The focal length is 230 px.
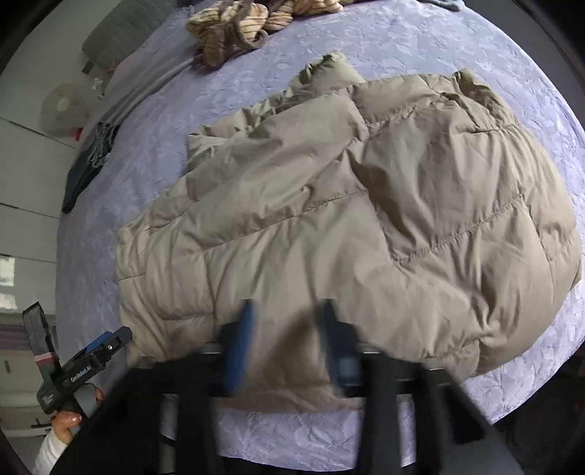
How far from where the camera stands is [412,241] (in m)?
0.122

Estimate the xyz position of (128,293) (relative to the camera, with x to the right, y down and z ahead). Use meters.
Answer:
(-0.206, 0.057, 0.235)

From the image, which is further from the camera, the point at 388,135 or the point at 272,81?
the point at 272,81

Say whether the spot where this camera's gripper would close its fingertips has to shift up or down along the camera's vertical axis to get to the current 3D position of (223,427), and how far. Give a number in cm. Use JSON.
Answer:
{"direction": "down", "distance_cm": 18.9}

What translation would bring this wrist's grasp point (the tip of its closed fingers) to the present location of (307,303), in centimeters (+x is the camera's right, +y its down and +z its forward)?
(1.0, -0.3, 0.8)

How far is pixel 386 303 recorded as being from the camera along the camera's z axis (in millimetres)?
118

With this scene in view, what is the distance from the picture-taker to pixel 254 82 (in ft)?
1.015

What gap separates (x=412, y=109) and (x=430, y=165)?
2.19 inches

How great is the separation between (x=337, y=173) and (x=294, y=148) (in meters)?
0.038

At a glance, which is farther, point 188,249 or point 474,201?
point 188,249

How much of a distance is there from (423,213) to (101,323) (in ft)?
1.991

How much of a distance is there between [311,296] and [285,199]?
0.070 metres

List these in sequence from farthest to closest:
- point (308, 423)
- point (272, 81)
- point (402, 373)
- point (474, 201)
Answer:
point (272, 81) > point (308, 423) > point (474, 201) > point (402, 373)

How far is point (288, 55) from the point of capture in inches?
11.61

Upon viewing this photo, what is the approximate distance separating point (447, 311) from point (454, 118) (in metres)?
0.132

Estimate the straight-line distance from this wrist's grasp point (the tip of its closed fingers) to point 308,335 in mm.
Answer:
20

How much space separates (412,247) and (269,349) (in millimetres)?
114

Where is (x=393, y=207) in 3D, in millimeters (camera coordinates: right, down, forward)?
(65, -26, 128)

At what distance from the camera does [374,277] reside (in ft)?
0.407

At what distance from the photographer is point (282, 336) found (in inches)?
5.53

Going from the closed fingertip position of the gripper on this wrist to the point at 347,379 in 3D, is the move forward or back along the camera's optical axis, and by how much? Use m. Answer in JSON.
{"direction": "back", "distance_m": 0.063}

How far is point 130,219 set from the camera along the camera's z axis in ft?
1.224

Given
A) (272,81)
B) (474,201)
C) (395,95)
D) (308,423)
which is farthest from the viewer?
(272,81)

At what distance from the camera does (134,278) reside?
0.239 meters

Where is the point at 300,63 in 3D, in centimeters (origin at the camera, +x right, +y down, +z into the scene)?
(2.0, -30.9, 27.9)

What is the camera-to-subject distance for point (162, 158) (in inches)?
14.29

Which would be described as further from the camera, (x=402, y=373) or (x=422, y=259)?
(x=422, y=259)
